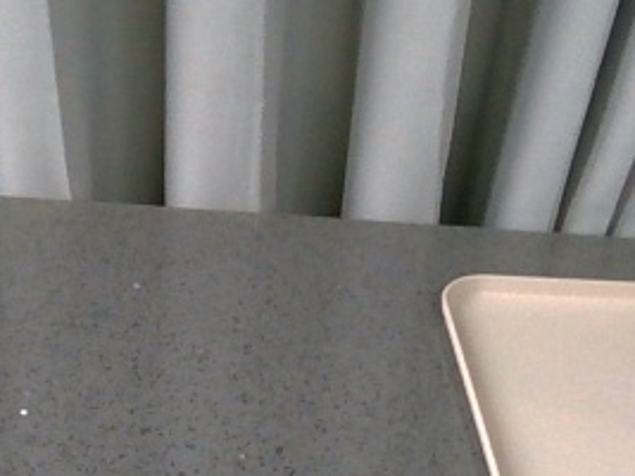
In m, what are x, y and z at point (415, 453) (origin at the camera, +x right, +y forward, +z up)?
(0.047, 0.473, -0.106)

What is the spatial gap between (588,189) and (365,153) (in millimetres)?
155

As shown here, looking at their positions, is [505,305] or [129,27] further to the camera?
[129,27]

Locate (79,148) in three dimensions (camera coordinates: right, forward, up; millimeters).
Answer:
(-171, 672, 64)

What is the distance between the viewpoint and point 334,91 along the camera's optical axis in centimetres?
68.4

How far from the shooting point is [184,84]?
0.647 m

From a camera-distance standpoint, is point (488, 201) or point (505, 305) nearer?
point (505, 305)

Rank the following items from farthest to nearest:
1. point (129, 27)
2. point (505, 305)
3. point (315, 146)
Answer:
point (315, 146)
point (129, 27)
point (505, 305)

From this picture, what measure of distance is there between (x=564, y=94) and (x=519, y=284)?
128 millimetres

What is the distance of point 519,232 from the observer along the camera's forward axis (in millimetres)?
702

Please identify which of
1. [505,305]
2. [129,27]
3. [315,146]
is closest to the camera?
[505,305]

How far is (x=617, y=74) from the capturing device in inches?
25.47

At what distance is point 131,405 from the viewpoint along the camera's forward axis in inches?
18.93

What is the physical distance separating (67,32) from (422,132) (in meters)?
0.247

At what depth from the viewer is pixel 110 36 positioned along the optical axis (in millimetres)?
654

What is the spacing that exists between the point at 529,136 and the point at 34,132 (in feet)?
1.113

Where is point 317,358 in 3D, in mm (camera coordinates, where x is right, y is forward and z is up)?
(-1, 536, -68)

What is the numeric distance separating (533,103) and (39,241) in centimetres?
34.2

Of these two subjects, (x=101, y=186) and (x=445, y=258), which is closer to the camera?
(x=445, y=258)

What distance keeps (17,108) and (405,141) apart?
0.882 ft

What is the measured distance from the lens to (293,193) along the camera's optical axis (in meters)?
0.713

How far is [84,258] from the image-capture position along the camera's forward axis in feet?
2.020

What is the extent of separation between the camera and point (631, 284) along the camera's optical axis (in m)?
0.625
